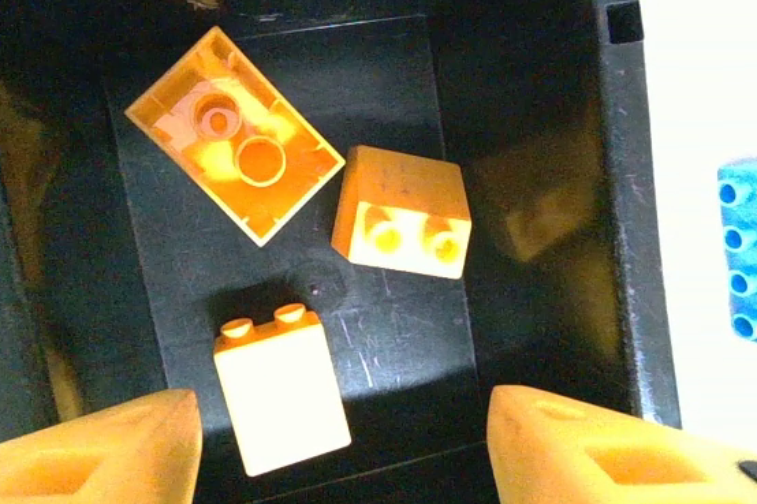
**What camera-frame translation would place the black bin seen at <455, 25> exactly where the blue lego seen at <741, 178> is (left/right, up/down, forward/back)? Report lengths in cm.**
10.3 centimeters right, 4.0 centimeters down and 2.9 centimeters forward

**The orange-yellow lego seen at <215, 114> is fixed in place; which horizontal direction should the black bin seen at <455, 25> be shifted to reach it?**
left

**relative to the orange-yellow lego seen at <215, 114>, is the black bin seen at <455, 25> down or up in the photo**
up

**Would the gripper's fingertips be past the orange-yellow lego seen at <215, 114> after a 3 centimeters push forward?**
no

